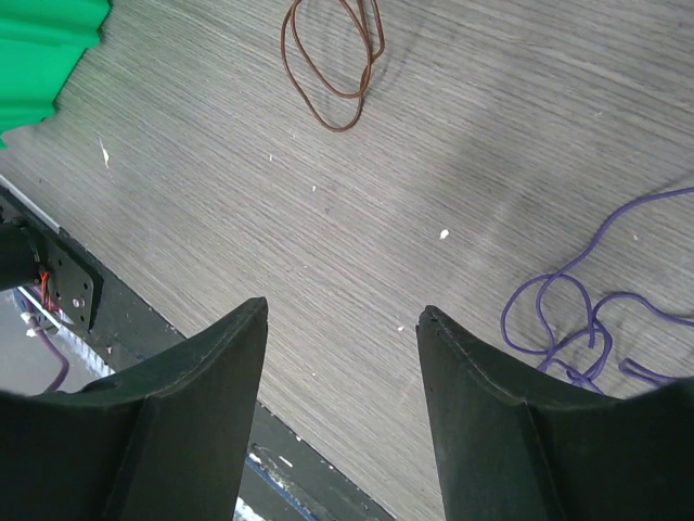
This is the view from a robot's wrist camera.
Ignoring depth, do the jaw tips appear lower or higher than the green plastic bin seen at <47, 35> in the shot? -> Lower.
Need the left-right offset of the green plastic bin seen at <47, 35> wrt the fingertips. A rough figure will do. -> Left: 0.19 meters.
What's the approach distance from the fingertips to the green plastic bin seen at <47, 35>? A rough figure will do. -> Approx. 0.20 meters.
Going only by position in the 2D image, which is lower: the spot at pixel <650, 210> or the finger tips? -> The finger tips.
